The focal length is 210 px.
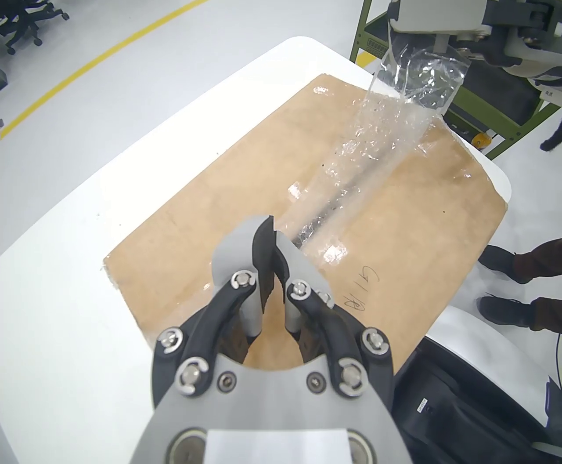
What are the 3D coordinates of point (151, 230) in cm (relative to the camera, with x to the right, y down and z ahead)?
(-11.4, -0.4, 19.3)

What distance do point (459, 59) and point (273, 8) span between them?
216.8 centimetres

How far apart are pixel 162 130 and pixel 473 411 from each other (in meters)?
1.07

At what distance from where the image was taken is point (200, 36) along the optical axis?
57.10 inches

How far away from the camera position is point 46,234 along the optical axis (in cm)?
37.6

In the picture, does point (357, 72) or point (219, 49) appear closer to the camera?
point (357, 72)

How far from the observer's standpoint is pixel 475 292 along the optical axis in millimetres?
870

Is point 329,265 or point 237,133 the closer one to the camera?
point 329,265

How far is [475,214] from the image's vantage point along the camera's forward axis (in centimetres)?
18.0

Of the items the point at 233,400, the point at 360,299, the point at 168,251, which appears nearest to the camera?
the point at 233,400

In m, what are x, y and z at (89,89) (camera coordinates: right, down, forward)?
(-1.282, -1.002, 1.348)

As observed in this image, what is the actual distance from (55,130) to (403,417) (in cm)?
227.7

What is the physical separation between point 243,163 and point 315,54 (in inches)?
18.27

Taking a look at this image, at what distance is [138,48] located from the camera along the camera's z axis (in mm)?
1451

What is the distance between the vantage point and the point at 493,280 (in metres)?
0.88

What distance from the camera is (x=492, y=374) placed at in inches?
18.94

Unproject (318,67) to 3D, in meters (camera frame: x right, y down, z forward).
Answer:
(0.103, -0.380, 0.464)

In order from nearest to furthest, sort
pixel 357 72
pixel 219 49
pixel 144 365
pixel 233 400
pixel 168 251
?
pixel 233 400 → pixel 168 251 → pixel 144 365 → pixel 357 72 → pixel 219 49

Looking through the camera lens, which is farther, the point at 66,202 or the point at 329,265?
the point at 66,202

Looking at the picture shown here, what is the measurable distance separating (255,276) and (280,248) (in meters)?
0.03

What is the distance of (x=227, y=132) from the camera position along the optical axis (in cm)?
42.2

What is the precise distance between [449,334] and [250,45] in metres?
1.91

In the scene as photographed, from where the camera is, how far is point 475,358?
0.50 metres
